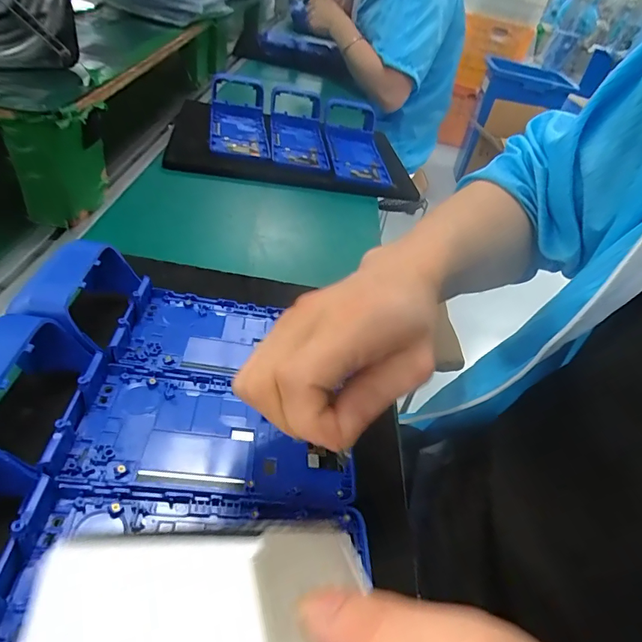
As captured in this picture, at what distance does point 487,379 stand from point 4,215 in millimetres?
448

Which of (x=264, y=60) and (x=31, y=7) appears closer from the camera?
(x=31, y=7)

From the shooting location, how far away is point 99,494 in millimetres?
221

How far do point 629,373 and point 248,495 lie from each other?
205 mm

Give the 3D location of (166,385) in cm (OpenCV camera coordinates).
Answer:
(-10.0, 4.2, 28.1)

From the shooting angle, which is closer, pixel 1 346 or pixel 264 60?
pixel 1 346

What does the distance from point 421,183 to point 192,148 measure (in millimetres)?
973

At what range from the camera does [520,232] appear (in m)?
0.329

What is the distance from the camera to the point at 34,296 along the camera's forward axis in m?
0.260

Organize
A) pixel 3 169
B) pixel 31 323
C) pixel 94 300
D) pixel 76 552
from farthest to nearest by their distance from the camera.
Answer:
pixel 3 169
pixel 94 300
pixel 31 323
pixel 76 552

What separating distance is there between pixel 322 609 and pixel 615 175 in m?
0.295

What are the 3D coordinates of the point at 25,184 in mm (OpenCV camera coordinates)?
(-258, -119, 378)

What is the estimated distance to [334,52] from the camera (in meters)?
1.037

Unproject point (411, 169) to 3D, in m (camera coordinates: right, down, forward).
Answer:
(0.258, -0.434, 1.241)

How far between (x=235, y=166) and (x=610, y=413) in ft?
1.624

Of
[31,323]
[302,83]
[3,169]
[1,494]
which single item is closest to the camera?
[1,494]

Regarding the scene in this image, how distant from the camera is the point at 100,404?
26.3 cm

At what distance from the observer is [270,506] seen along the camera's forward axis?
0.235m

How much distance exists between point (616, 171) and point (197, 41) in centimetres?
72.5

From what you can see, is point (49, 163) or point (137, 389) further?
point (49, 163)

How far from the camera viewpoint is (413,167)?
1240 mm

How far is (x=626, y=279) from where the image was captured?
207 mm

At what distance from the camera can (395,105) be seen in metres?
1.000
